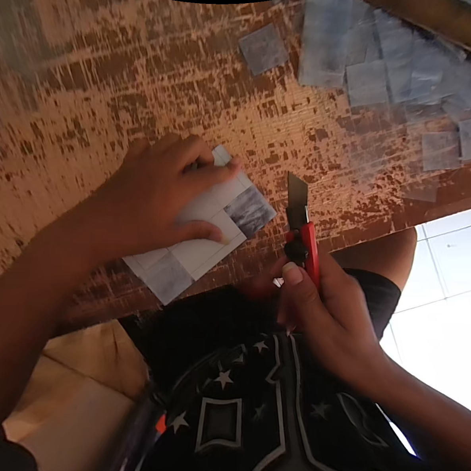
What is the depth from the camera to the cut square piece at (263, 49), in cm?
28.8
